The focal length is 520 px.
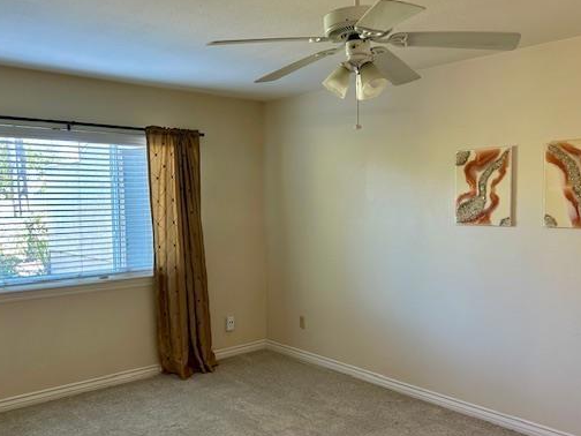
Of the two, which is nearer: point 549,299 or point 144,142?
point 549,299

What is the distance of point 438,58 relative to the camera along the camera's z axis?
3271 mm

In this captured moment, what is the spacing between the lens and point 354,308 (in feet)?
13.5

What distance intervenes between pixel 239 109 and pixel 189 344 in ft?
6.86

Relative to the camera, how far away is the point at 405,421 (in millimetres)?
3246

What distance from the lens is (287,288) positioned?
15.6 feet

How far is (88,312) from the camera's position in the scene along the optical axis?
397cm

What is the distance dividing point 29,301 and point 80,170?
100 centimetres

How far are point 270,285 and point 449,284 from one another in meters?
1.96

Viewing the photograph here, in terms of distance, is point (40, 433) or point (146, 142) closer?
point (40, 433)

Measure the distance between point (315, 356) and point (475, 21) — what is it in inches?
117

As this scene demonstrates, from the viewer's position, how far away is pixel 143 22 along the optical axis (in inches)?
103

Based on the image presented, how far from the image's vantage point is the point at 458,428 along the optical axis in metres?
3.13

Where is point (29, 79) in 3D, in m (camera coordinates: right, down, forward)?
(-1.77, -0.94, 3.67)

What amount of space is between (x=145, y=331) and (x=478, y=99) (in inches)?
120

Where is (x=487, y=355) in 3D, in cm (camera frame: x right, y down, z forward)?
(126, 89, 326)

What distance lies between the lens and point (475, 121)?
10.7 feet

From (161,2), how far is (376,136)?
1980mm

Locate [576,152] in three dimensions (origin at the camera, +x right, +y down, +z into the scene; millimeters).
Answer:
(1568, -357, 2783)

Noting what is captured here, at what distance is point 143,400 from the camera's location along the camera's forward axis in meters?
3.73

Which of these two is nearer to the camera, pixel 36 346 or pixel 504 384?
pixel 504 384
